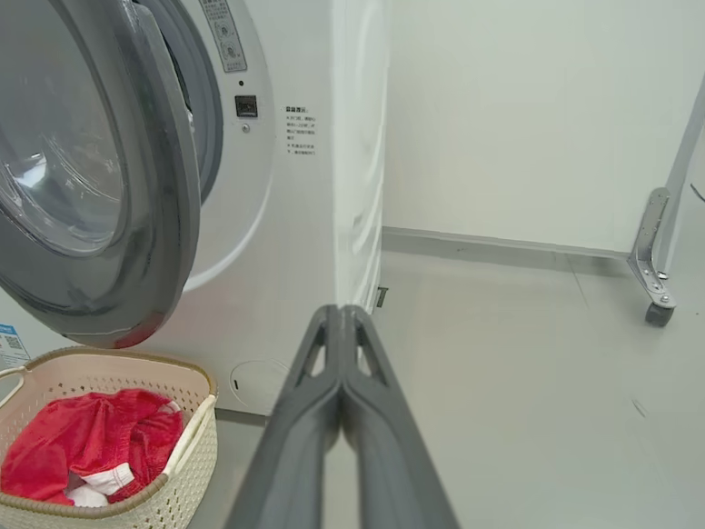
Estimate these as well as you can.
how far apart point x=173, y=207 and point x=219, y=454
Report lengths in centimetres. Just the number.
41.8
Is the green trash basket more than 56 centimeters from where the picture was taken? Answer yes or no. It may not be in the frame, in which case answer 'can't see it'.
can't see it
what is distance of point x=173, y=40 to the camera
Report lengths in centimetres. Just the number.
40.1
